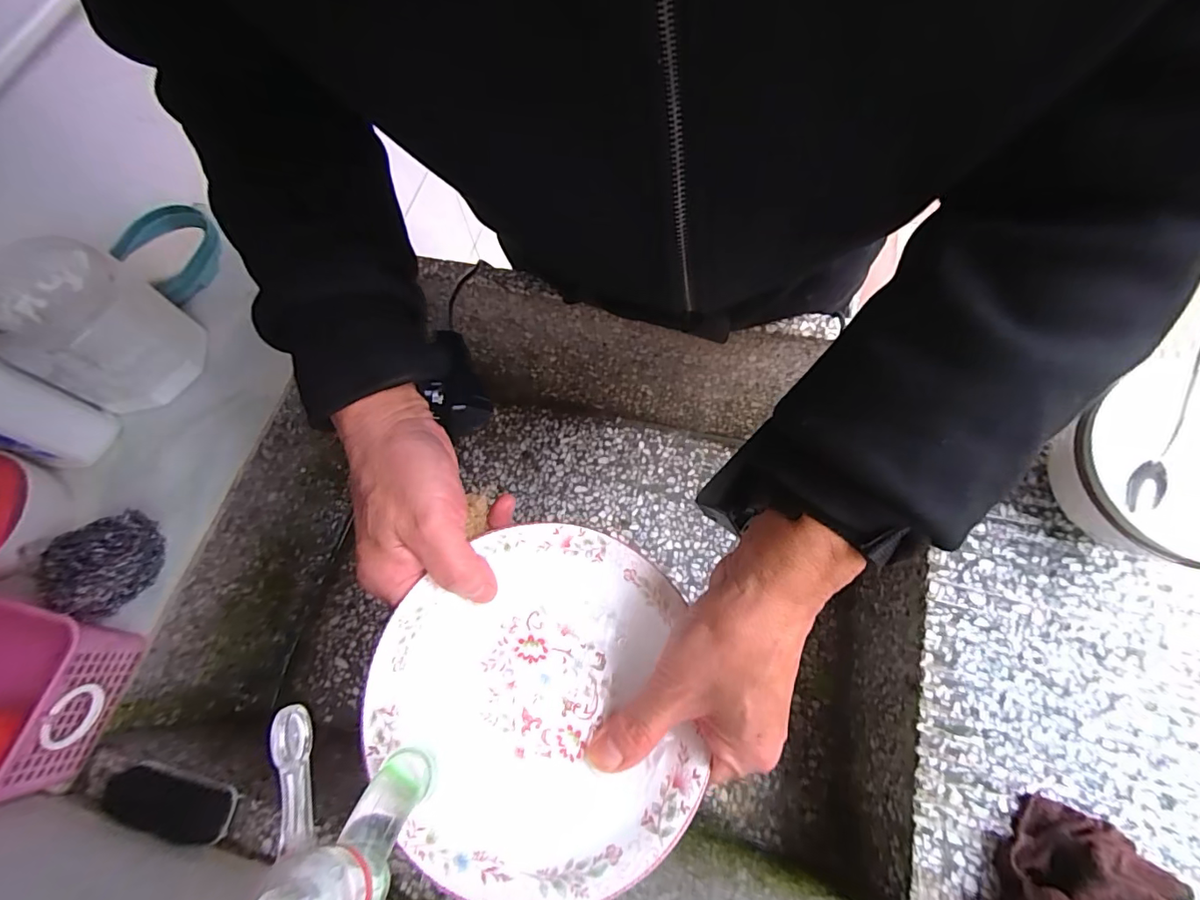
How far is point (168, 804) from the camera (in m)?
0.32
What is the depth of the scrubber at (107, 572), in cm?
36.4
